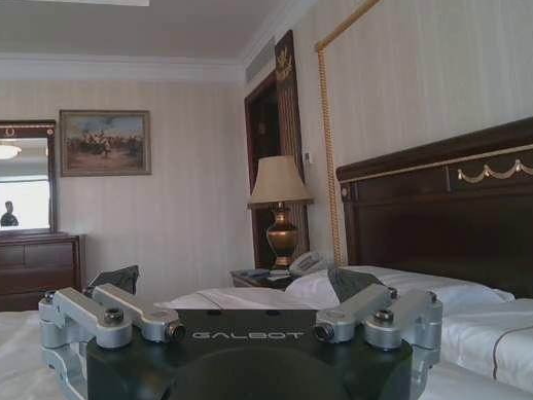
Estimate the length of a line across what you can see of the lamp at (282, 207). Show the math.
Actual size ≈ 57.9 cm
Edge pixels: (261, 158), (297, 241)
Apparent size = sqrt((297 - 261)^2 + (241 - 158)^2) = 90 px
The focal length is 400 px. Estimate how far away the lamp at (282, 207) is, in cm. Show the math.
Depth = focal length * actual size / apparent size = 400 * 57.9 / 90 = 257.3 cm
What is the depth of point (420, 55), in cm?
167.1
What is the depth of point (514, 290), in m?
1.255
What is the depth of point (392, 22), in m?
1.834
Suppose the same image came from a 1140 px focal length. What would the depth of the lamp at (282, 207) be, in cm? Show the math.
Depth = focal length * actual size / apparent size = 1140 * 57.9 / 90 = 733.4 cm
